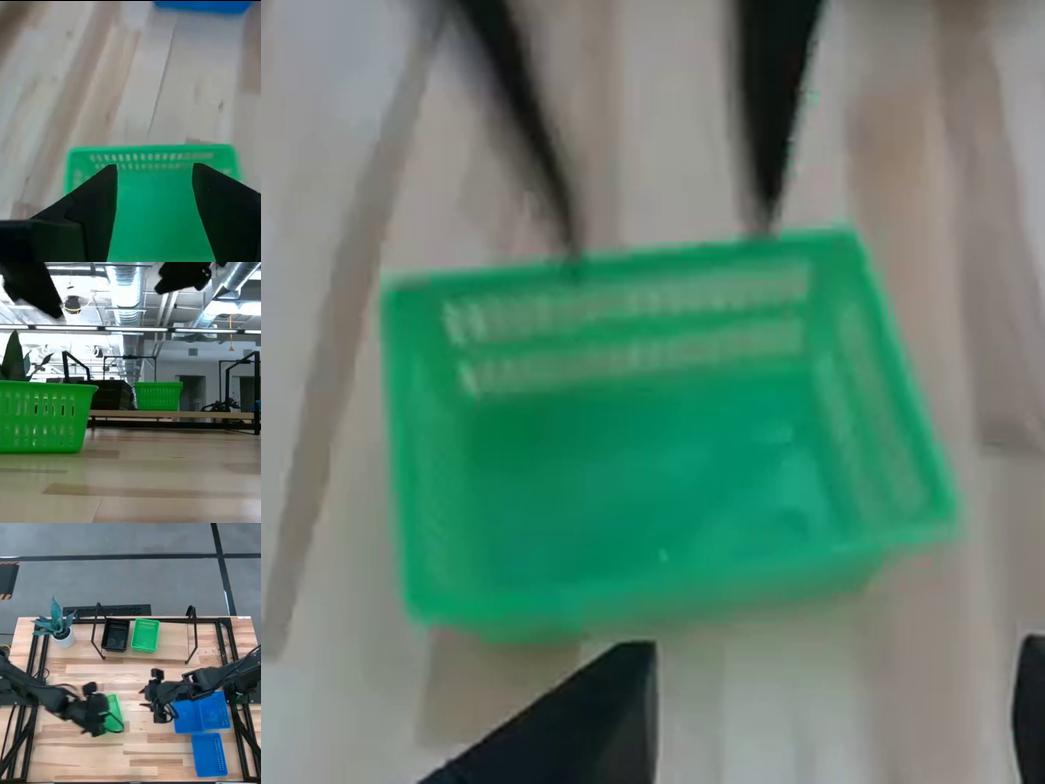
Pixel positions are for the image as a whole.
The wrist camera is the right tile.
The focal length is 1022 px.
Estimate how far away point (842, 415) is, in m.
0.348
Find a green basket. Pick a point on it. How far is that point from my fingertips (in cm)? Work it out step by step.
Where the fingertips would meet: at (835, 684), depth ~ 10.9 cm
Green basket: at (654, 427), depth ~ 36.0 cm
Ahead = object depth - fingertip depth = 36.0 - 10.9 = 25.1 cm
Right of the fingertips ~ -3.9 cm
Down from the fingertips ~ -4.7 cm
Total distance = sqrt(ahead**2 + right**2 + down**2) = sqrt(25.1**2 + (-3.9)**2 + (-4.7)**2) = 25.8 cm
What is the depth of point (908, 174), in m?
0.436
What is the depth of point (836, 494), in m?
0.352
